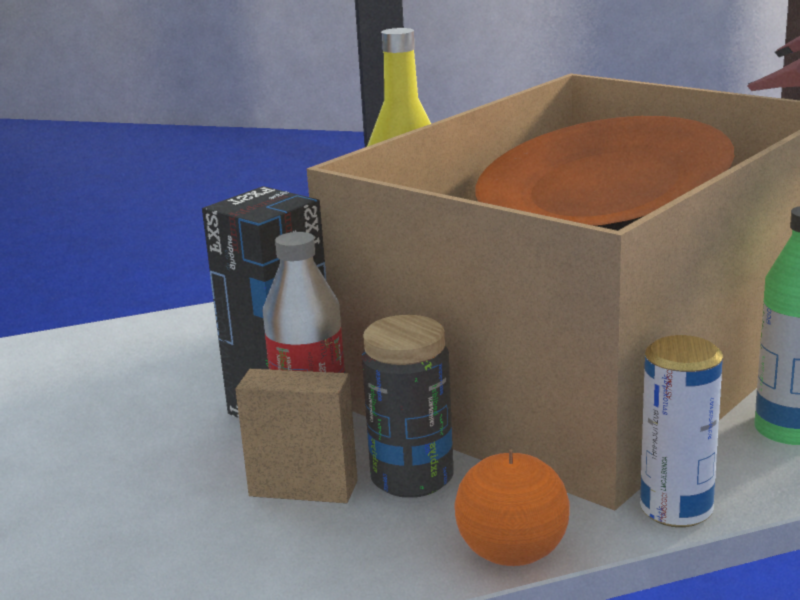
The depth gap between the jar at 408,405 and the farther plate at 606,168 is 0.227 m.
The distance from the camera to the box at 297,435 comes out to 0.890 m.
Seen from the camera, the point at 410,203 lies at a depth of 0.910 m.
